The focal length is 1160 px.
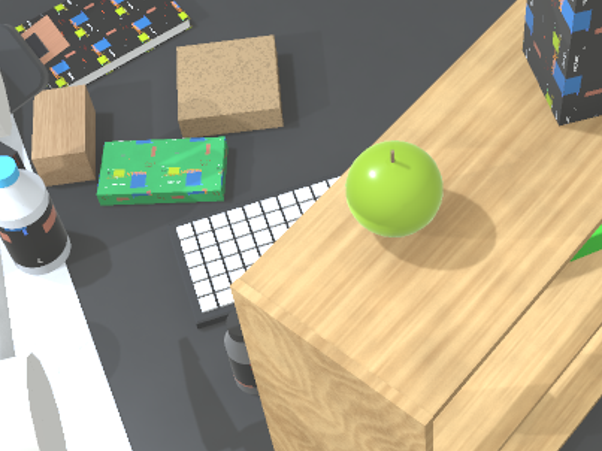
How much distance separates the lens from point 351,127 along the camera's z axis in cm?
131.8

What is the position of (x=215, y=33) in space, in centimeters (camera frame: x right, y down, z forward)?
(-10.4, -23.4, 142.3)

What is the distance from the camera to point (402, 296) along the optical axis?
738 millimetres

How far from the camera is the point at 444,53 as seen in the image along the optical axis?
53.91 inches

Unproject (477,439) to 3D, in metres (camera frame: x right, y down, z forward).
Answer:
(0.133, 0.162, 0.879)

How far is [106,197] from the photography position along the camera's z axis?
127.5cm

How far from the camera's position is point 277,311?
74.0cm

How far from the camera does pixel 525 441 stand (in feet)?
3.529

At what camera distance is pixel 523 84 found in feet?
2.718

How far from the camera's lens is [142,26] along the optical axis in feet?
4.659

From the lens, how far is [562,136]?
2.620ft

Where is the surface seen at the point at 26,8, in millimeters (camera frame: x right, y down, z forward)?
(-350, -277, 1481)
